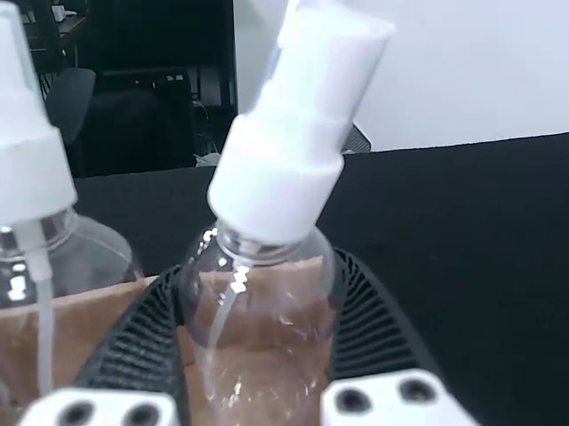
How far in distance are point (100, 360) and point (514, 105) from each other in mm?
739

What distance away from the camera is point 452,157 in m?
0.328

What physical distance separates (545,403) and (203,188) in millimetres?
225

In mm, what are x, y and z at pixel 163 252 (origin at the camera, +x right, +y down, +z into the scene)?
(-67, 25, 235)

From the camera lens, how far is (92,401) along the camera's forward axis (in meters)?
0.074

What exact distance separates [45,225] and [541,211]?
0.292 metres

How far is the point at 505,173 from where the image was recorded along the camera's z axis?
1.021 feet

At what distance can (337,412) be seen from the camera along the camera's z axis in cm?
7.3

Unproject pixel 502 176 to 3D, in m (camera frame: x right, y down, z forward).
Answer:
(0.169, -0.025, 0.307)

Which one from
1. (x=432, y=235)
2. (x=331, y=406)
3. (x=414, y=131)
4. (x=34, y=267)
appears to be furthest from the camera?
(x=414, y=131)

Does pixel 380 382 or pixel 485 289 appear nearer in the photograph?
pixel 380 382

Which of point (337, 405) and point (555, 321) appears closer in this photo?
point (337, 405)

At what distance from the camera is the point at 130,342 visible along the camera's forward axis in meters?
0.092

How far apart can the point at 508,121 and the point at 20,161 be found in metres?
0.748

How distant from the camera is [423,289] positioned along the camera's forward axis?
21.6 cm

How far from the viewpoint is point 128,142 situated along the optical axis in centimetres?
106.4

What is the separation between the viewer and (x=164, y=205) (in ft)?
0.879
